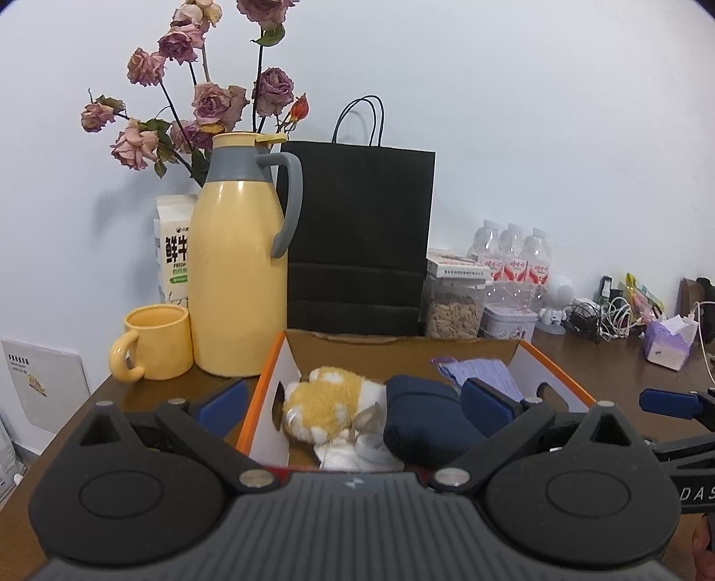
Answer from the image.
In this photo, does the spot at x=218, y=323 lie less than 26 cm from the point the shot was taken from? (yes/no)
Answer:
No
what is distance of the spot at x=293, y=510 to the camera
Report lengths in cm. Tell me briefly.
Answer:
Maybe 4.9 cm.
What distance is the spot at x=122, y=60 from the camera at (cm)? Tell me briefly.
Answer:
Depth: 46.9 cm.
Give me the direct distance from the spot at x=142, y=531 to the spot at x=293, y=510. Report lengths in cm. Tell me briefly.
Answer:
Looks like 2.8 cm.
